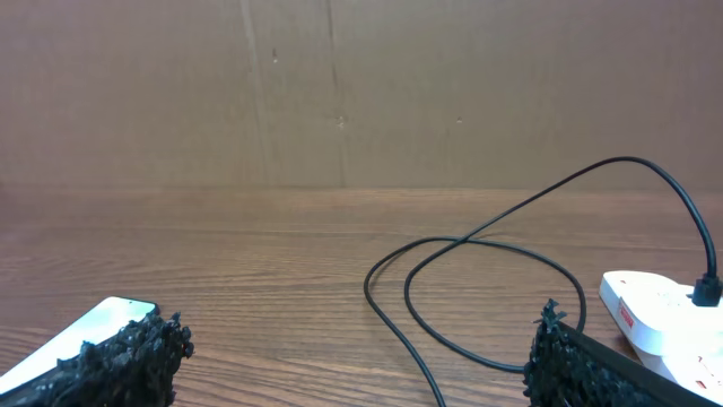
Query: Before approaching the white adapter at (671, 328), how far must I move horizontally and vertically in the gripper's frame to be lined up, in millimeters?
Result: right: 221 mm, down: 117 mm
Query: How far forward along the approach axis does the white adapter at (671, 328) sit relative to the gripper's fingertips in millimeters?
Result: approximately 127 mm
